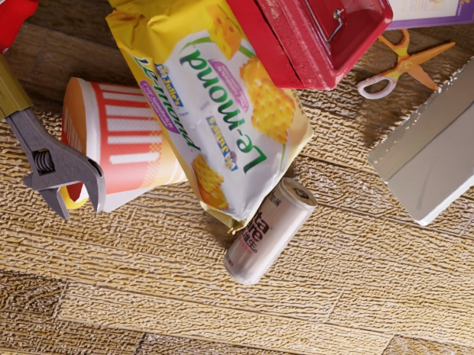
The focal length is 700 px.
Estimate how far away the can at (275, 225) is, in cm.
86.1
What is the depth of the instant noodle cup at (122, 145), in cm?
72.4
